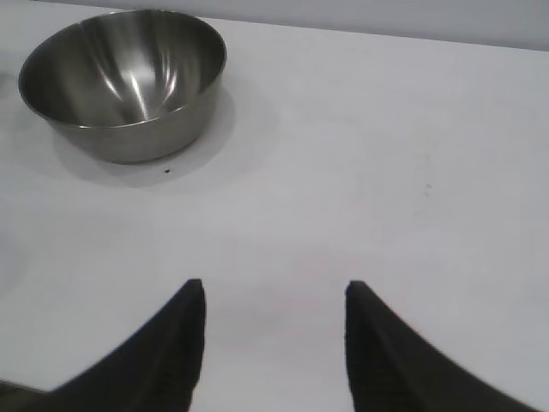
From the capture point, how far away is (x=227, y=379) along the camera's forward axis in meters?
0.306

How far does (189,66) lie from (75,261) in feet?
0.842

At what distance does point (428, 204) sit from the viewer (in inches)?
16.08

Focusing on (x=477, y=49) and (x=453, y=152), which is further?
(x=477, y=49)

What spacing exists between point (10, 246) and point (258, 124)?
26.4 cm

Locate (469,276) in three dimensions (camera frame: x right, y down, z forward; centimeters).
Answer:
(15.5, 6.5, 35.9)

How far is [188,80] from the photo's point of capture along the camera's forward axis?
51.2cm

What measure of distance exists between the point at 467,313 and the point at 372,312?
0.274m

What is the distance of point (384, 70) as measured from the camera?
0.557 m

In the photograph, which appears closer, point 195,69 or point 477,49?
point 195,69

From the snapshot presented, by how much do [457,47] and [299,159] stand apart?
304mm

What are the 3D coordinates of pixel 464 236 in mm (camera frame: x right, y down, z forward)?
(163, 35, 385)

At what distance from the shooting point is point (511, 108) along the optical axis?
19.81 inches

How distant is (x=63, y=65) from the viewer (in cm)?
47.0

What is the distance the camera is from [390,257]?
370 millimetres

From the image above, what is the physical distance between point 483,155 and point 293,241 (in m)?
0.223

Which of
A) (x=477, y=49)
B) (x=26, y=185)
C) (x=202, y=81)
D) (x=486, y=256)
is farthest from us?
(x=477, y=49)

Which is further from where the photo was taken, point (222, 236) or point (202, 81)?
point (202, 81)

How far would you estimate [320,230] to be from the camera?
389 millimetres

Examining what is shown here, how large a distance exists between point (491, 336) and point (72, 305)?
1.039 feet

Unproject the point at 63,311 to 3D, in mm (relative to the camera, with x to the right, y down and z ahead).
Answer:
(-164, 88, 340)

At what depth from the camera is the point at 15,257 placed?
37.2 cm

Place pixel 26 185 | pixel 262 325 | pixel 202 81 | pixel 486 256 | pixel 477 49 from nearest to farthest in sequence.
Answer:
pixel 262 325 < pixel 486 256 < pixel 26 185 < pixel 202 81 < pixel 477 49
